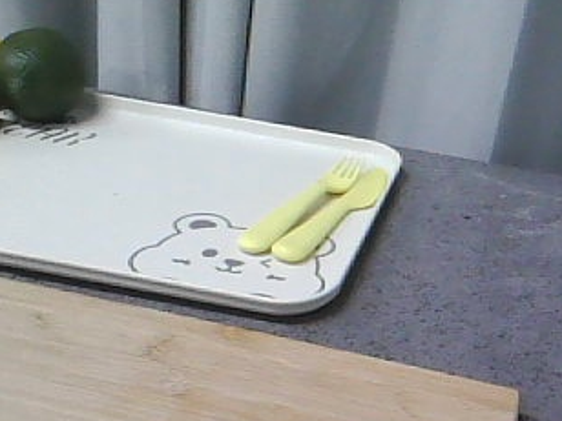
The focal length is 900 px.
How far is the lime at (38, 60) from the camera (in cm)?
66.8
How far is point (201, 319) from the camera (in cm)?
48.3
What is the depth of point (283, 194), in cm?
63.2
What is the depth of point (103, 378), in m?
0.403
